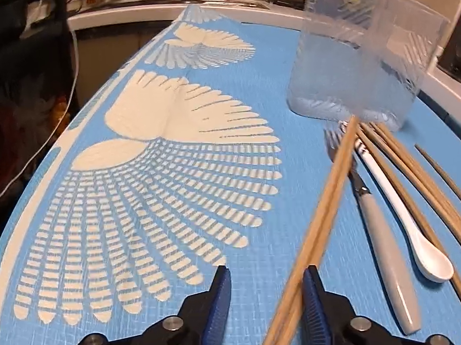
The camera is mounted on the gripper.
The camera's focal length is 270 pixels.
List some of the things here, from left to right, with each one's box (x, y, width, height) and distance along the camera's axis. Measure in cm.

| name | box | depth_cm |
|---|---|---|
| fork with beige handle | [325, 130, 96, 205] | 13.9 |
| white spoon | [356, 140, 98, 143] | 14.2 |

